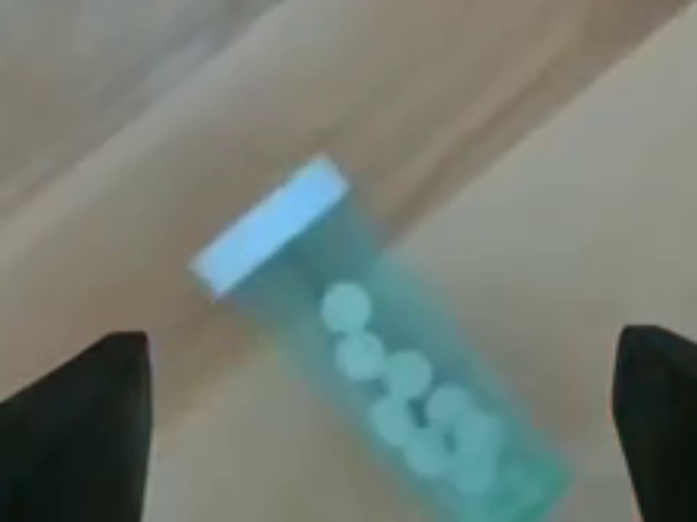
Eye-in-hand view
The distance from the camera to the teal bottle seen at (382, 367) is 17.3 cm.
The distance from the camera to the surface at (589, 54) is 17.5 cm.
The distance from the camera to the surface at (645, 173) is 17.6 cm.
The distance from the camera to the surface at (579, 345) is 17.7 cm.
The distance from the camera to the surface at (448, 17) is 17.2 cm.
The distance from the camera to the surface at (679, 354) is 10.0 cm.
